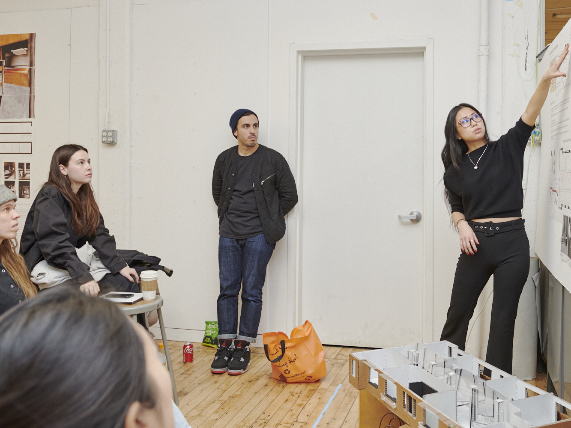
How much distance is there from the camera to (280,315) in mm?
3715

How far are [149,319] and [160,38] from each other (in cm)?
215

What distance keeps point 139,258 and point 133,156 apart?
1211 mm

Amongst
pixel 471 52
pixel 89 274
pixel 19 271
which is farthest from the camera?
pixel 471 52

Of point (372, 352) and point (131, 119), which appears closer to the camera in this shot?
point (372, 352)

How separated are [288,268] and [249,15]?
1888 mm

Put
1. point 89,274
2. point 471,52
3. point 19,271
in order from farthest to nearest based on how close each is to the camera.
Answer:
point 471,52, point 89,274, point 19,271

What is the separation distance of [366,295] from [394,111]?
1349 millimetres

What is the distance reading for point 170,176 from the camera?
153 inches

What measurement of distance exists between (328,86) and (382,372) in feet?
7.84

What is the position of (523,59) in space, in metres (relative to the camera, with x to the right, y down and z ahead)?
(1.54, -1.00, 3.24)

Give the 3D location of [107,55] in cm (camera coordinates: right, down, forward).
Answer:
(-139, -123, 390)

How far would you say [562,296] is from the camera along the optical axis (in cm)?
239

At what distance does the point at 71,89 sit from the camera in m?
4.02

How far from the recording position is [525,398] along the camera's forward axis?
1.57 meters

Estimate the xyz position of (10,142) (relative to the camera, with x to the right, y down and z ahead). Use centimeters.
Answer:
(-228, -59, 414)

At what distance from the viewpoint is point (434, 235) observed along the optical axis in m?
3.45

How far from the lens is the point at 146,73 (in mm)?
3885

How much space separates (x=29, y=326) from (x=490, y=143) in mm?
2491

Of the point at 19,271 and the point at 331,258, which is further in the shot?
the point at 331,258

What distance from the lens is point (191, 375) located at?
3166 mm

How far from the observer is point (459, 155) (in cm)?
262
